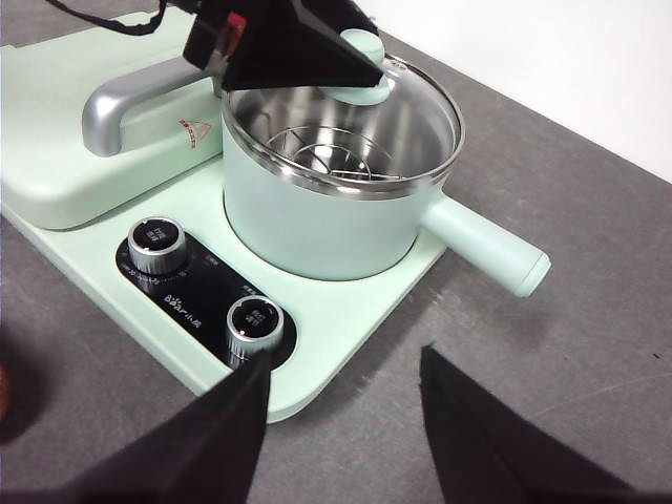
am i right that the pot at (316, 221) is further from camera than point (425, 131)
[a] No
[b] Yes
a
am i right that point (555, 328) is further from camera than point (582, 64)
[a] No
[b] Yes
a
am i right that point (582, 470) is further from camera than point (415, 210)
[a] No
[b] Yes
a
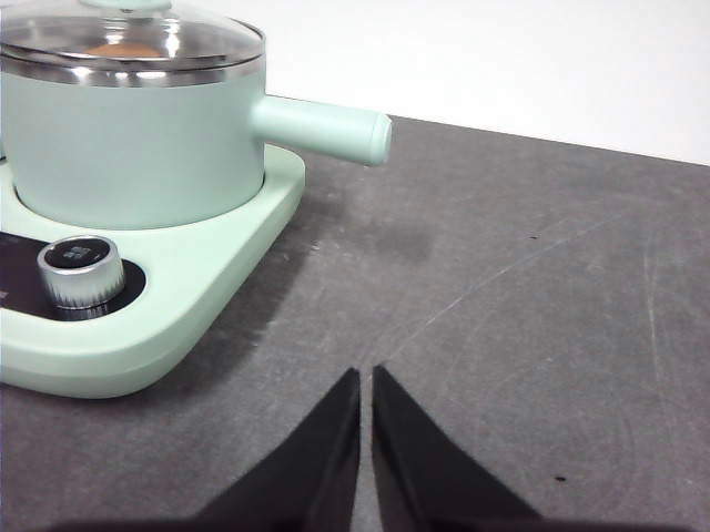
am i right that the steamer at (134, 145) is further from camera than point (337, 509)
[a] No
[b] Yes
b
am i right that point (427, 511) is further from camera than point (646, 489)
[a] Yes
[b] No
b
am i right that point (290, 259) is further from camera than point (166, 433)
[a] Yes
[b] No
a
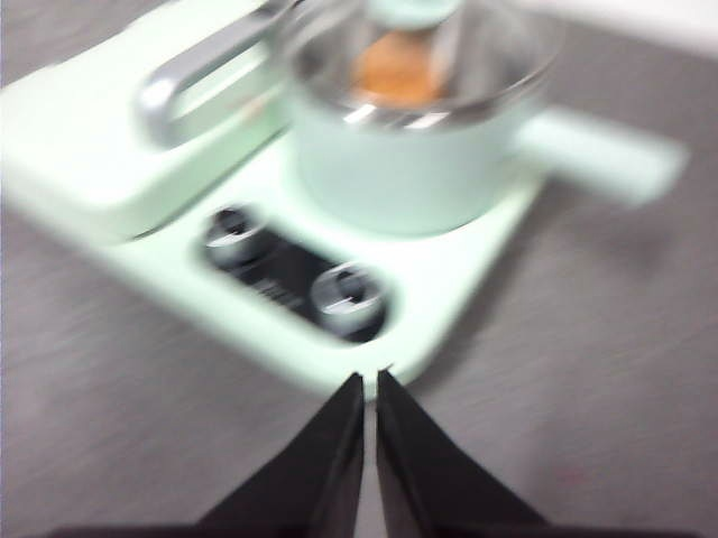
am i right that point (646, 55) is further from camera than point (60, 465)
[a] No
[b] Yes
b
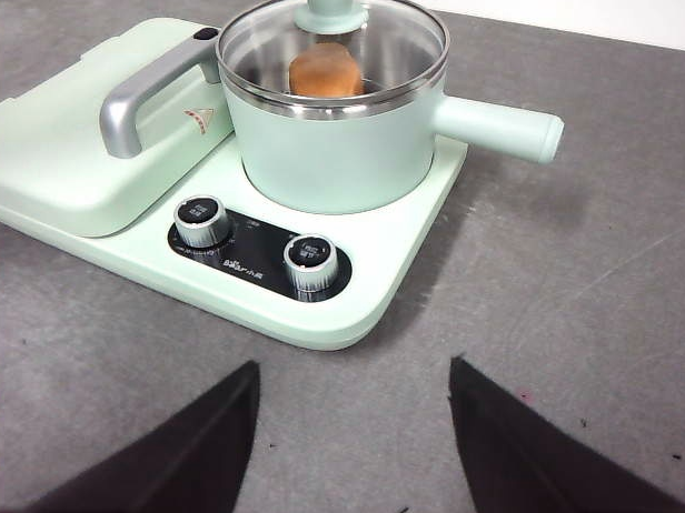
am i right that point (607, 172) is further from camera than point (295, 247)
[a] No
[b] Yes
b
